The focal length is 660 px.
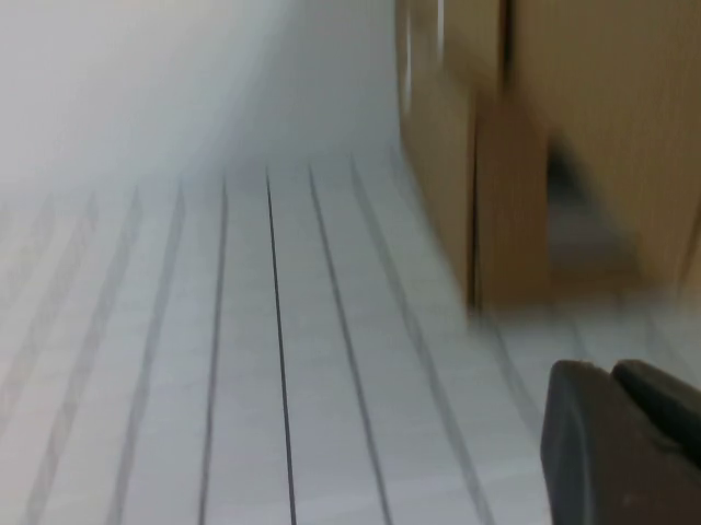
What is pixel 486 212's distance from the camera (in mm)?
415

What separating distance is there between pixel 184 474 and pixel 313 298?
0.550 ft

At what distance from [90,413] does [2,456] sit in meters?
0.051

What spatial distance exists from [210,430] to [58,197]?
433 millimetres

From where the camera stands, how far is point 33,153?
0.693m

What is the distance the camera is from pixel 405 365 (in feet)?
1.338

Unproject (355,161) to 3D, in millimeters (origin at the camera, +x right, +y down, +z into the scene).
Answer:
(3, -114, 702)

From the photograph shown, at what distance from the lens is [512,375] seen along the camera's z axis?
1.278 feet

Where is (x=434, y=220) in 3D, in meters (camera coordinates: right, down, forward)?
(0.067, -0.040, 0.548)

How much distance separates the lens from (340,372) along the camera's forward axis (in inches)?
16.16

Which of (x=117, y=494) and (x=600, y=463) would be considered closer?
(x=600, y=463)

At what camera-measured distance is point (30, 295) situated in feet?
1.766

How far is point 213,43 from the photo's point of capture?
0.663 meters

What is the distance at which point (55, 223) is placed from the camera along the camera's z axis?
25.77 inches

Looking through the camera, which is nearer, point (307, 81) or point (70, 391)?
point (70, 391)

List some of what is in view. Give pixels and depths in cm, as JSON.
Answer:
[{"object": "box", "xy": [515, 164], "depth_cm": 40.2}]

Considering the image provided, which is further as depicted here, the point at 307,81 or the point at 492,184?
the point at 307,81

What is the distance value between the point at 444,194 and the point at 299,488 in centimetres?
24.5
